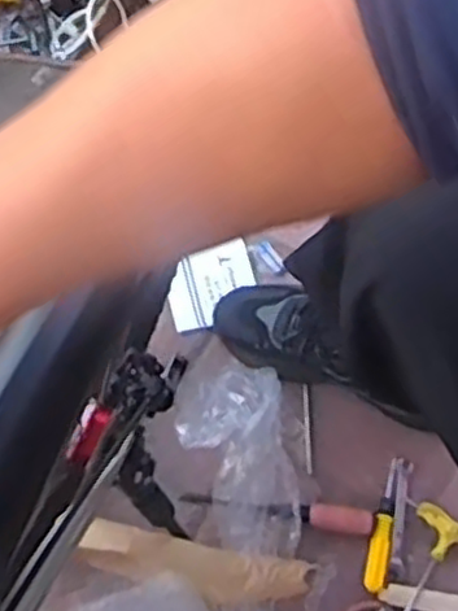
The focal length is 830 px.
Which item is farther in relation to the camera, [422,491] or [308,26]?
[422,491]

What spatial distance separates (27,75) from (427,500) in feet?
2.059

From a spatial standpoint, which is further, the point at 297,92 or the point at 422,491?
the point at 422,491

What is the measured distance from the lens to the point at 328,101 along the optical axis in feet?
0.744

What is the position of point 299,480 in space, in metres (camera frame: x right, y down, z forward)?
(0.073, 0.182, 0.893)

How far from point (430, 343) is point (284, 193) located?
246 mm

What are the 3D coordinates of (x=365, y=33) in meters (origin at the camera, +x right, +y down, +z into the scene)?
(0.037, -0.073, 0.217)

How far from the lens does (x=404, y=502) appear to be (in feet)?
2.918

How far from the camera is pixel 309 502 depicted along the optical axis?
885mm

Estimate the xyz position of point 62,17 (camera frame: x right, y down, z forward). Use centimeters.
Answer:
(-22.2, -38.4, 107.1)

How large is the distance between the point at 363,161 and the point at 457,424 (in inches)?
11.50

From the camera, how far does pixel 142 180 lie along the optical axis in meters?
0.243

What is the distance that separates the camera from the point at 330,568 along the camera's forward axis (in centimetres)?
86.9

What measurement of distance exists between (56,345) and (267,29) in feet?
0.904

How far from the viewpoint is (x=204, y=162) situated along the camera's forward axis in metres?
0.239

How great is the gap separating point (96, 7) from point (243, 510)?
57.2 centimetres

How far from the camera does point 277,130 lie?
23.2 cm

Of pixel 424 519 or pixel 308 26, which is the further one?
pixel 424 519

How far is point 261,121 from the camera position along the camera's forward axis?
23.1 centimetres

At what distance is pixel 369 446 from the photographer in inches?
36.18
